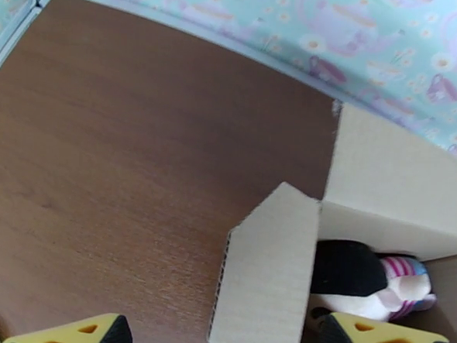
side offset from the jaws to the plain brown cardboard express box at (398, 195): right: 0.122 m
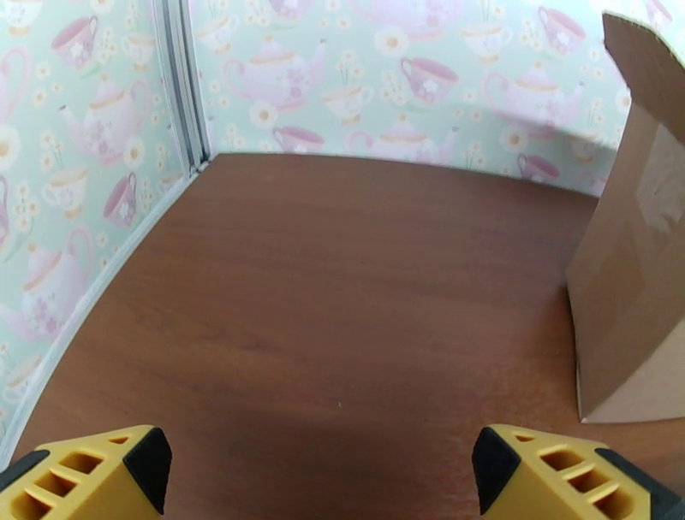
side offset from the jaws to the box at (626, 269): right: 0.176 m
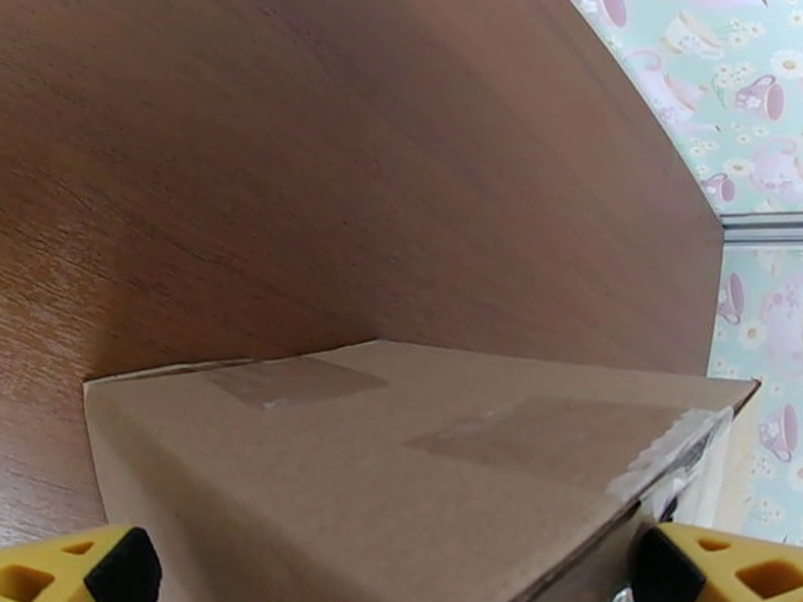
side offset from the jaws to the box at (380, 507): left: 0.005 m
